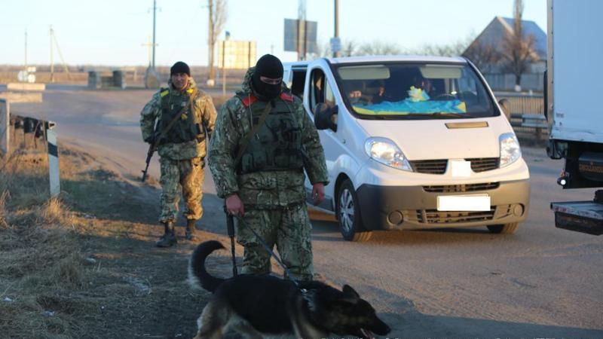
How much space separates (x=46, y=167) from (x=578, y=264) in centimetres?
863

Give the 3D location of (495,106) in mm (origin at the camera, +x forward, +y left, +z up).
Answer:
(9016, -2171, 704)

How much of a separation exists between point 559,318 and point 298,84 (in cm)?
573

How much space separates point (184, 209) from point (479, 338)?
5.10m

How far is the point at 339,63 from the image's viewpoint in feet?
30.7

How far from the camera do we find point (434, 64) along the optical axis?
9.39m

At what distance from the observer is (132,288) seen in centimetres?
627

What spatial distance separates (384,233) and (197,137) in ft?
7.98

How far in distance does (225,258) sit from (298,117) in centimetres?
294

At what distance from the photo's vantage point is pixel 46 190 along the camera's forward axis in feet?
34.0

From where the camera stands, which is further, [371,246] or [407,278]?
[371,246]

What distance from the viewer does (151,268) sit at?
7.15 metres

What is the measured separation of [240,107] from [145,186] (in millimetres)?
8052

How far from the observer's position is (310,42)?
29969mm

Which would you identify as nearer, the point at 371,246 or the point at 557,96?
the point at 557,96

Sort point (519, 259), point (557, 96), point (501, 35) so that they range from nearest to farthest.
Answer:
point (557, 96) < point (519, 259) < point (501, 35)

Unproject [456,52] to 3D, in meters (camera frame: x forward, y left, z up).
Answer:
(66.06, -12.69, 9.60)

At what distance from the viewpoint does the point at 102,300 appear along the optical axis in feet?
19.1

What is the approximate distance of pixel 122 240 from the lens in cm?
841

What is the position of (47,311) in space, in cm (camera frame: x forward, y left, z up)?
(539, 170, -95)

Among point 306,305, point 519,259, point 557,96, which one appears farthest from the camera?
point 519,259

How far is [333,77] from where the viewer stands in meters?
9.16

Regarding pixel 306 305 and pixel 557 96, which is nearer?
pixel 306 305
